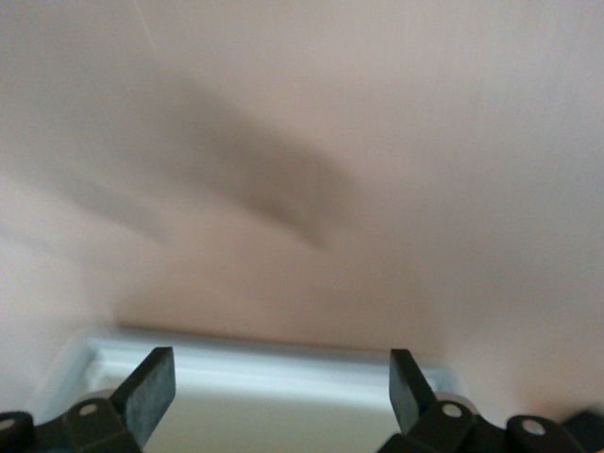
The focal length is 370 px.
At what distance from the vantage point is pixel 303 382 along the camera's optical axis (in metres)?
0.273

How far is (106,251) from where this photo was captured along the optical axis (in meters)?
0.233

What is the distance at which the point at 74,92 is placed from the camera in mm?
174

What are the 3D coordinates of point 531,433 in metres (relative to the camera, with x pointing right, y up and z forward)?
(0.059, -0.053, 0.094)

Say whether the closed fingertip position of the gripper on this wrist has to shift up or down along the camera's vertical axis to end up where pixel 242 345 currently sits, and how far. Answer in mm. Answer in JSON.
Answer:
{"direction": "down", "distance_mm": 27}

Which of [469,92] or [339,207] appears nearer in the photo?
[469,92]

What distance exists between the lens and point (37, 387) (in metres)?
0.335

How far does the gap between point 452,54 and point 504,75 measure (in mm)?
26

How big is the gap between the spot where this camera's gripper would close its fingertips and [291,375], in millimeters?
114

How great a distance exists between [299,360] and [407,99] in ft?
0.635

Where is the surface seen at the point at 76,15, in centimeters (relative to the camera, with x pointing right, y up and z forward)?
(-9.7, 9.1, 15.4)

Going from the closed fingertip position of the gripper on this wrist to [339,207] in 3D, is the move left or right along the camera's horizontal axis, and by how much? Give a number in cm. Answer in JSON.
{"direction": "right", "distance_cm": 2.9}

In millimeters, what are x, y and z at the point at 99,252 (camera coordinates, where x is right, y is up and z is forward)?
(-132, -14, 234)

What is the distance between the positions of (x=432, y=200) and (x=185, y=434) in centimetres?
23.2

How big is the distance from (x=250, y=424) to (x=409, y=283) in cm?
16.0

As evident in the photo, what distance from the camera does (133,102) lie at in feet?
0.574

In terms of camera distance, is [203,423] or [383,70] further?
[203,423]

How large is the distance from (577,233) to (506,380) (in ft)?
0.489

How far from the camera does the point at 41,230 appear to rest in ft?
0.740

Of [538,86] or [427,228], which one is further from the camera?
[427,228]

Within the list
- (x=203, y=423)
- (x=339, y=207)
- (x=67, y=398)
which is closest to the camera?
(x=339, y=207)

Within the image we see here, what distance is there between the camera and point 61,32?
0.519ft

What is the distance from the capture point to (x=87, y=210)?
0.703 ft

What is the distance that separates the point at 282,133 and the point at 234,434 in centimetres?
22.1

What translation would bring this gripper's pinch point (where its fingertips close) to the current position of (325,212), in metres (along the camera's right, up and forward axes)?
(0.022, 0.072, 0.042)

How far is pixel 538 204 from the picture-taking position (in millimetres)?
196

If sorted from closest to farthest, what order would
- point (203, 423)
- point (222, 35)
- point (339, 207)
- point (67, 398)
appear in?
point (222, 35), point (339, 207), point (67, 398), point (203, 423)
